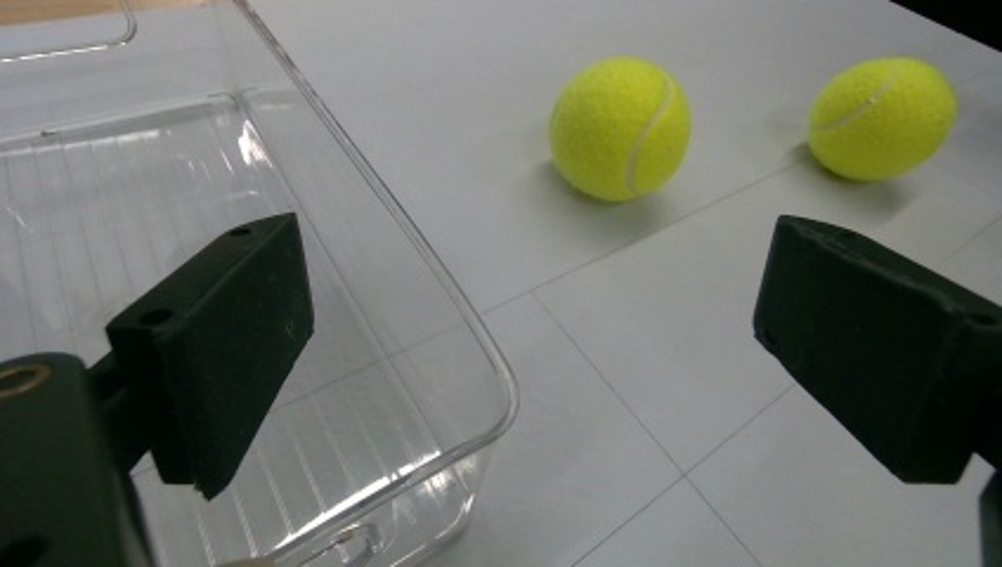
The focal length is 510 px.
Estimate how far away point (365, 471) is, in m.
0.16
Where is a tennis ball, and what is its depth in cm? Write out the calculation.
Pixel: (620, 109)
Edges: (619, 57), (619, 199)
Size in the image = 199 − 57 = 142 px
Physical size ≈ 6.2 cm
Distance = focal length × physical size ÷ size in the image = 510 × 6.2 ÷ 142 = 22.3 cm
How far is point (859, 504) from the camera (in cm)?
17.9
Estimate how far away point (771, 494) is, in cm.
17.7
